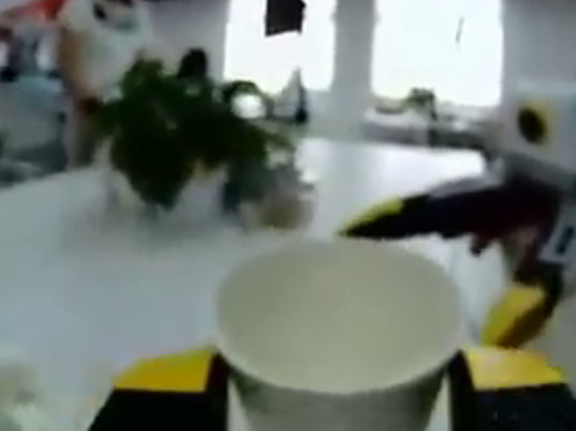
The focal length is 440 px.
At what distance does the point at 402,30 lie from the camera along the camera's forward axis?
15.931 feet

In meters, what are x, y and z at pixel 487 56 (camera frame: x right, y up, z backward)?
(2.314, 1.805, -4.512)

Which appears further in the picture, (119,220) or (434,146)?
(434,146)

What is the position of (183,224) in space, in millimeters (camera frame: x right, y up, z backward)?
(-200, -20, -831)

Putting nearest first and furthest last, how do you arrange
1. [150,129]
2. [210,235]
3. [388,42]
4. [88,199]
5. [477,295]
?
[477,295] < [150,129] < [210,235] < [88,199] < [388,42]

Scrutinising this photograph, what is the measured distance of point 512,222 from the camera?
28.2 centimetres

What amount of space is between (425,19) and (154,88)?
15.970ft

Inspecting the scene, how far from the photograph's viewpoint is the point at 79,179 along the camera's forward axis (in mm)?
1161

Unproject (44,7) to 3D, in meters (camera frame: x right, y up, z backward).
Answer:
(-3.221, 2.547, -4.609)

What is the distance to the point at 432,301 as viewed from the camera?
0.387 ft

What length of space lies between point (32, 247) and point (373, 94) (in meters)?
5.01

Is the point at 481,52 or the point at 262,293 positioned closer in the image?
the point at 262,293

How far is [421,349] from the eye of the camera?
9.9 cm

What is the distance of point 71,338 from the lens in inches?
17.32

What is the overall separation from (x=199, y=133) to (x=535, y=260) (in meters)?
0.62

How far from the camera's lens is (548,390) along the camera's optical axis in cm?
7.6

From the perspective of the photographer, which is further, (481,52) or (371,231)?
(481,52)

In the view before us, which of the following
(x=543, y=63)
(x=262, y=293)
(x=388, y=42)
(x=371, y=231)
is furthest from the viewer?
(x=388, y=42)

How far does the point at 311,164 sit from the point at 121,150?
0.80m

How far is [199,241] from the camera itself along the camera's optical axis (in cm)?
75.4

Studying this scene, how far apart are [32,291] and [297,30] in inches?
73.77

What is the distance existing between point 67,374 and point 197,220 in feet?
1.58

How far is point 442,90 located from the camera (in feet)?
15.86
